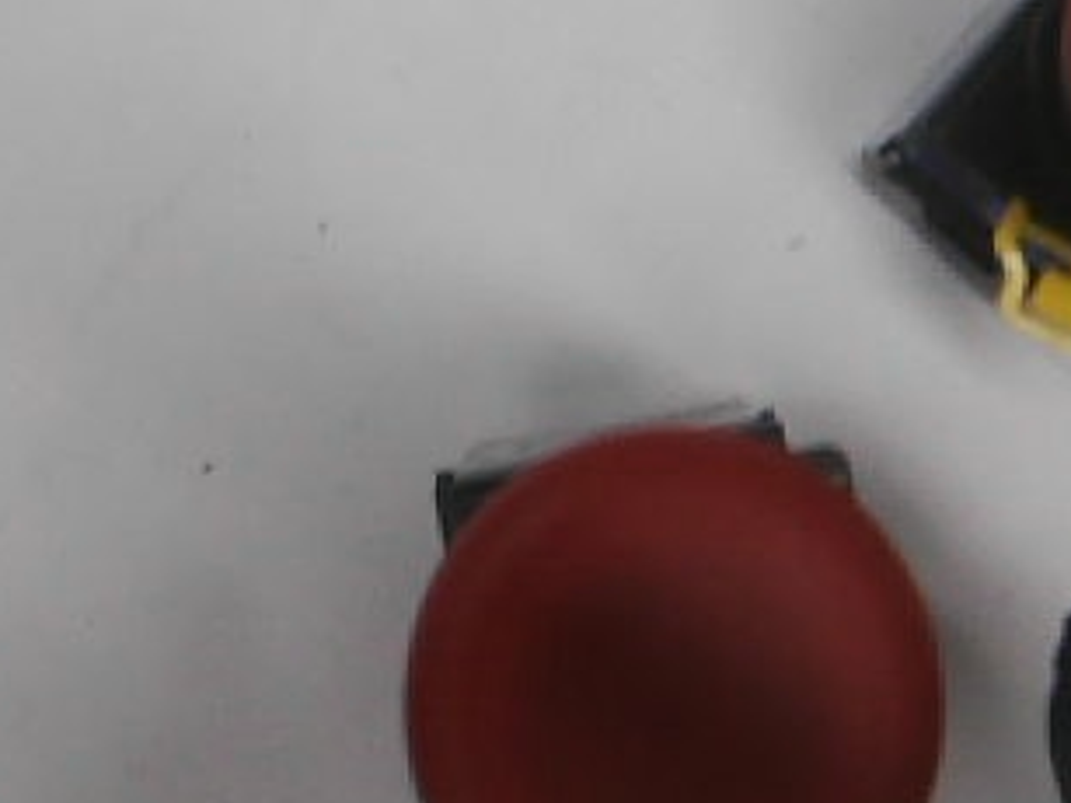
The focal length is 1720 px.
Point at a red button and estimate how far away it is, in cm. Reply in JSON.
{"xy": [678, 703], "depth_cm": 12.1}
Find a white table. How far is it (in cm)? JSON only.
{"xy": [204, 50], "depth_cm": 19.8}
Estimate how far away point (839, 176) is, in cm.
19.7
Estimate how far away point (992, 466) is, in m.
0.196
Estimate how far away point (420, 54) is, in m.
0.198
